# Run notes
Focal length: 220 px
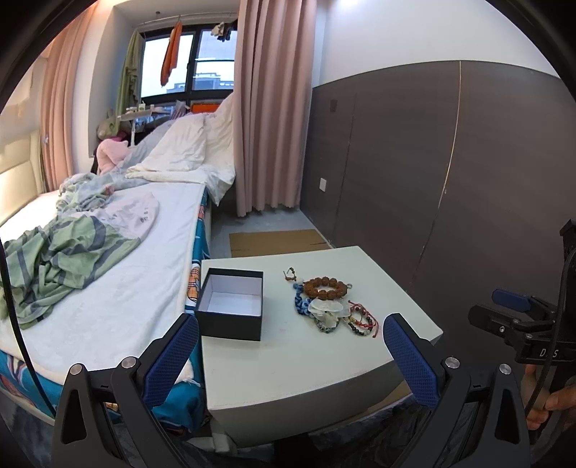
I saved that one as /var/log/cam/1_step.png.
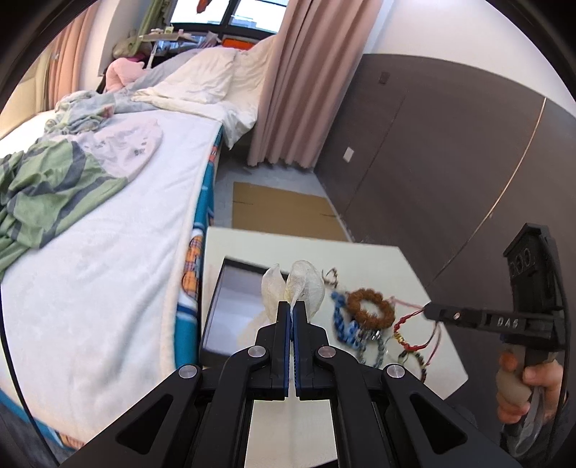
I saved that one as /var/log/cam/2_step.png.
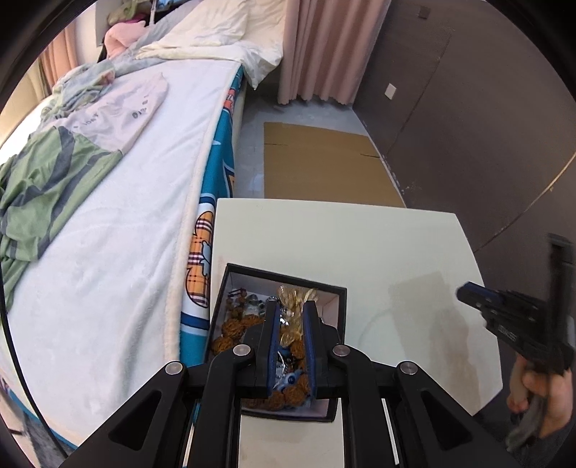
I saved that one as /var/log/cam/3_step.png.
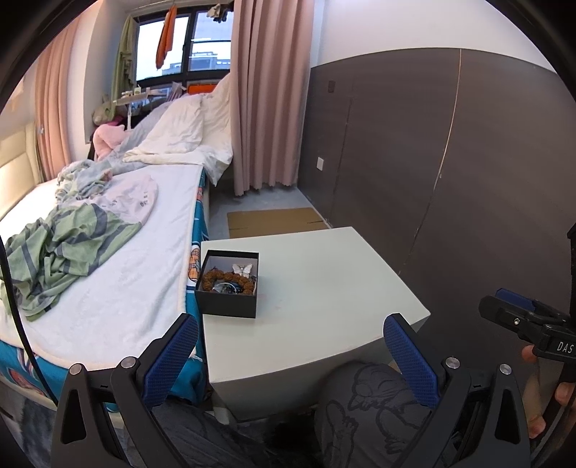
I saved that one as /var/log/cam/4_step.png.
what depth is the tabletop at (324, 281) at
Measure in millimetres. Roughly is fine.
about 470 mm
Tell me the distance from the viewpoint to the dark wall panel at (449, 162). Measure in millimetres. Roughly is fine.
about 596 mm
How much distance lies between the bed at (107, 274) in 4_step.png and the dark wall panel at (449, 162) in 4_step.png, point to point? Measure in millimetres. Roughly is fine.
about 1093 mm
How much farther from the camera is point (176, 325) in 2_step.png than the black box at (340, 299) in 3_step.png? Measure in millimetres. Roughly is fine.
44 mm
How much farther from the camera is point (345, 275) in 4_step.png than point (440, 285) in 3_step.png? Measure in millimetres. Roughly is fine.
216 mm
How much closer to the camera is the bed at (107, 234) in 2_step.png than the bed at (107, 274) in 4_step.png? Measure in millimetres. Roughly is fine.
127 mm
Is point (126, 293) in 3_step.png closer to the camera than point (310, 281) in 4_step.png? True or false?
true
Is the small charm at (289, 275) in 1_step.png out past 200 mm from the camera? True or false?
true
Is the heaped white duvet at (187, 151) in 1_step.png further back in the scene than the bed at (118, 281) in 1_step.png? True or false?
true
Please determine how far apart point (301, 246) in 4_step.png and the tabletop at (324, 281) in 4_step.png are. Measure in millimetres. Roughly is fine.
about 128 mm
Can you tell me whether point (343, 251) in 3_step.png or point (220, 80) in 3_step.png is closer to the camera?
point (343, 251) in 3_step.png
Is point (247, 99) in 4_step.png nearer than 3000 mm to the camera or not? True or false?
true
